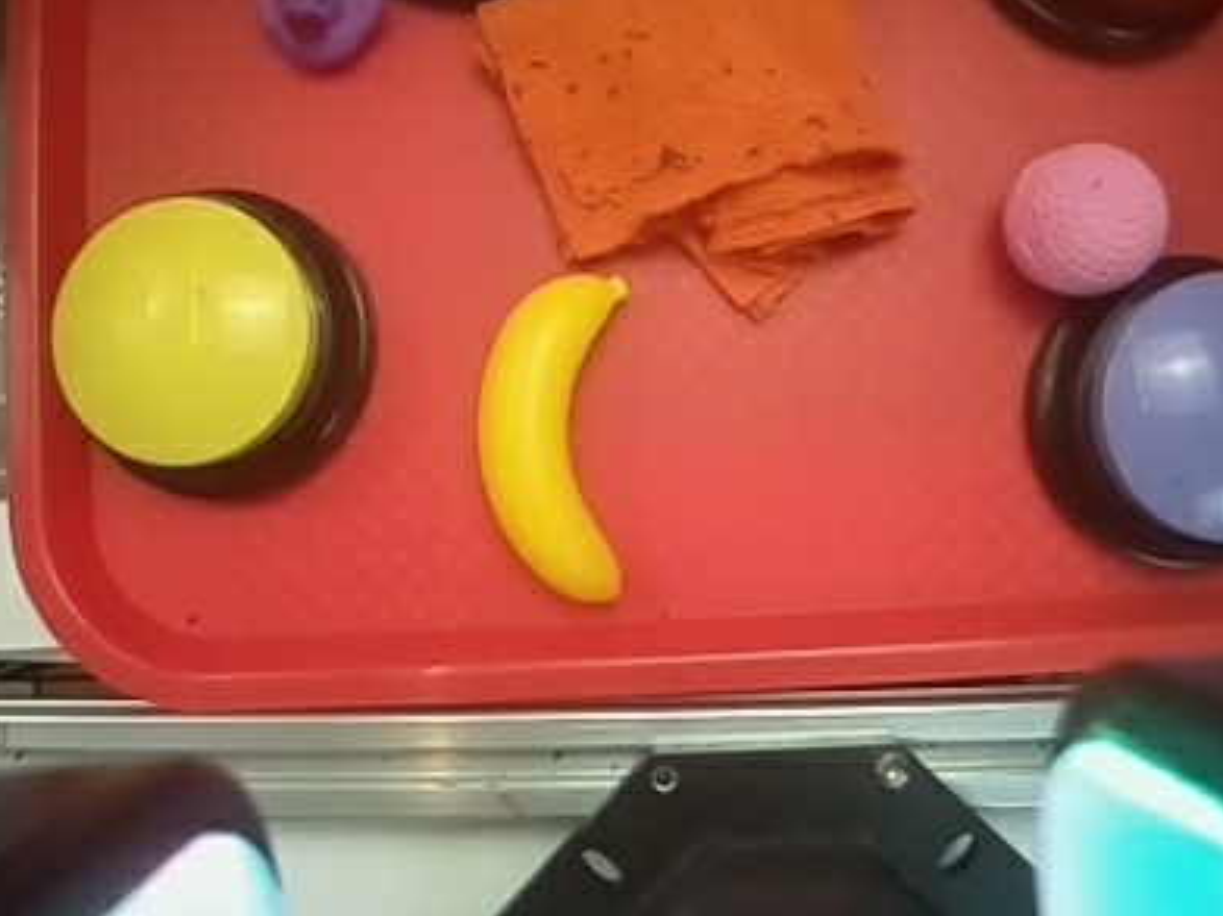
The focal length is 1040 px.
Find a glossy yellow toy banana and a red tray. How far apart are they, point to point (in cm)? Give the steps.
Glossy yellow toy banana: at (548, 436), depth: about 27.2 cm
Red tray: at (764, 589), depth: about 28.4 cm
Gap in the image plane: about 7.1 cm
Depth gap = 28.4 - 27.2 = 1.2 cm
Total distance = sqrt(gap in the image plane^2 + depth gap^2) = sqrt(7.1^2 + 1.2^2) = 7.2 cm
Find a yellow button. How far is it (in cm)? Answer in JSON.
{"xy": [192, 329], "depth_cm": 25.3}
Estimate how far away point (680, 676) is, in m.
0.27
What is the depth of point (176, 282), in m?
0.25
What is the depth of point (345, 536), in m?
0.28
